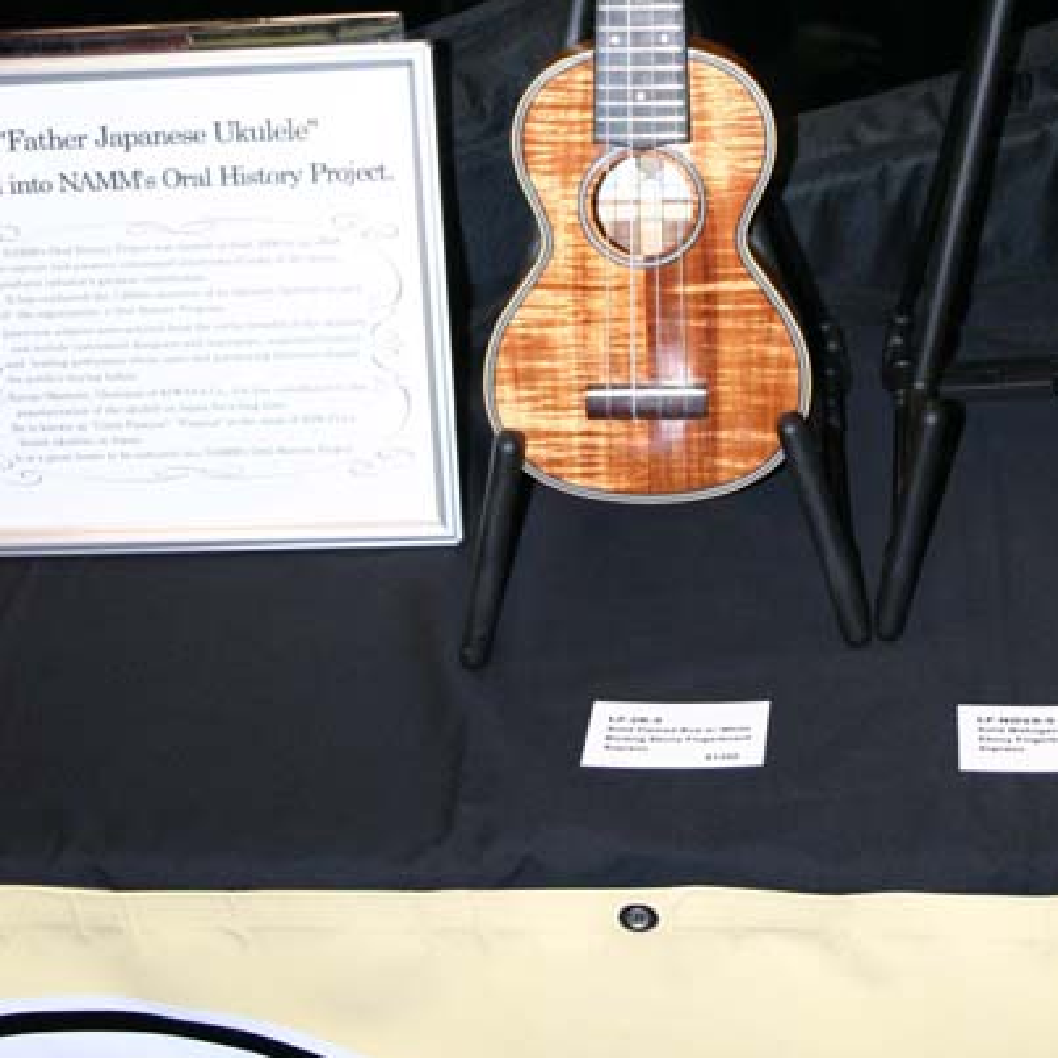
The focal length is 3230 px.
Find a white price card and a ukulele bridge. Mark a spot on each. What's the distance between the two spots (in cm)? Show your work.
White price card: at (676, 736), depth ≈ 158.5 cm
Ukulele bridge: at (647, 400), depth ≈ 164.4 cm
Gap across the image ≈ 16.1 cm
Depth gap = 164.4 − 158.5 = 5.9 cm
Total distance = √(gap across the image² + depth gap²) = √(16.1² + 5.9²) = 17.1 cm
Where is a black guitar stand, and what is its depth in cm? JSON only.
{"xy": [964, 221], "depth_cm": 161.7}
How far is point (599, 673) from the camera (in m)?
1.63
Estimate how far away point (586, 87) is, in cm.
160.8
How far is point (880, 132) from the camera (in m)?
1.93
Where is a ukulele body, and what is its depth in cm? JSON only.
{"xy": [647, 300], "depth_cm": 163.5}
